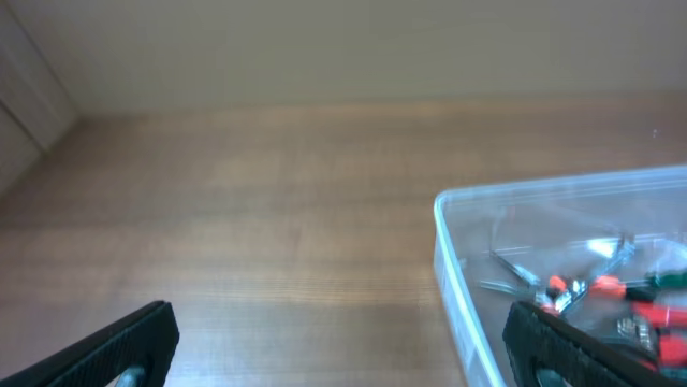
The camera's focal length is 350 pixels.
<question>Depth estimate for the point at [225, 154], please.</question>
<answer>Roughly 55.3 centimeters from the viewpoint.</answer>
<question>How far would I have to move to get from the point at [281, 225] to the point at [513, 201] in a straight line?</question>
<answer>~26.9 centimeters</answer>
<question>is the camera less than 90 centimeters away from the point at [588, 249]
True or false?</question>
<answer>True</answer>
